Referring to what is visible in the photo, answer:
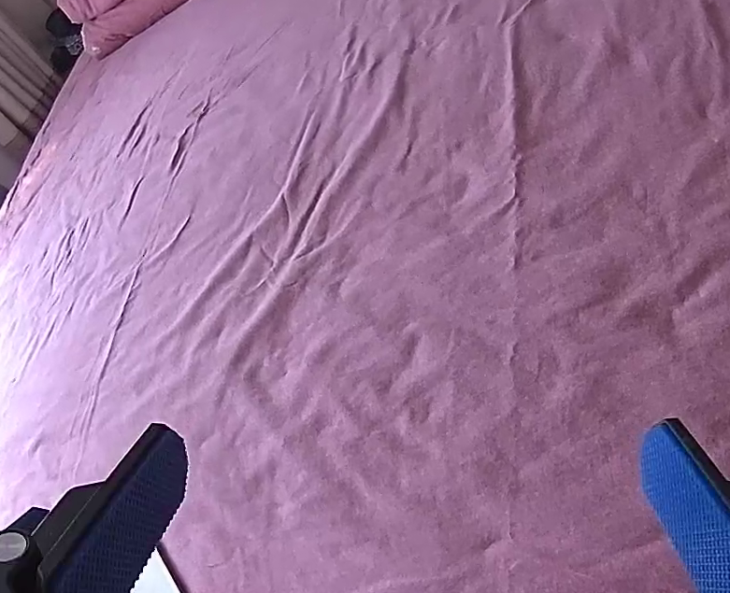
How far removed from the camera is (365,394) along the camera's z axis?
1.800ft

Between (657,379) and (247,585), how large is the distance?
1.404ft

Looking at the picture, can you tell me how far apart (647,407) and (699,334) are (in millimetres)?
75

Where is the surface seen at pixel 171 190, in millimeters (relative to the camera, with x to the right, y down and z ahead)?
(-335, -178, 940)

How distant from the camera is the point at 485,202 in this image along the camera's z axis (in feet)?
1.907

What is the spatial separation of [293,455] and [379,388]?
112mm

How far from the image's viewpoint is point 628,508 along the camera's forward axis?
0.375 m

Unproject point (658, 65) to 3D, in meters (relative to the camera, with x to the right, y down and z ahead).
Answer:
(0.325, -0.257, 0.542)

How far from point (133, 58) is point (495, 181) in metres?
1.385

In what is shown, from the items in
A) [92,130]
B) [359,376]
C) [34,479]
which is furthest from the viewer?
[92,130]

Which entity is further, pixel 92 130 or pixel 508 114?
pixel 92 130

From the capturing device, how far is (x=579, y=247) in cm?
50.0

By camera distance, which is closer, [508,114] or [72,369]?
[508,114]

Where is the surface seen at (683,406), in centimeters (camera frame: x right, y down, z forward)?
(24.2, 8.8, 38.6)

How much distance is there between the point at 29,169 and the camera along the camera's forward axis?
60.85 inches

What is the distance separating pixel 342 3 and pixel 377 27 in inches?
6.61

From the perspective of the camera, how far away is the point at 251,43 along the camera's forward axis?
1080 mm

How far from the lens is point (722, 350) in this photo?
1.276 feet

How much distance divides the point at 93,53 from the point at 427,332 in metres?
1.732

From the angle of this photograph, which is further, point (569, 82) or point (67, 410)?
point (67, 410)

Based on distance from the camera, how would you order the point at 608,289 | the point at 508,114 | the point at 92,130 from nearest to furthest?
the point at 608,289
the point at 508,114
the point at 92,130

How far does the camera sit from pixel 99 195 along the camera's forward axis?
110.8 cm

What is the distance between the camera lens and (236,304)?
27.87 inches
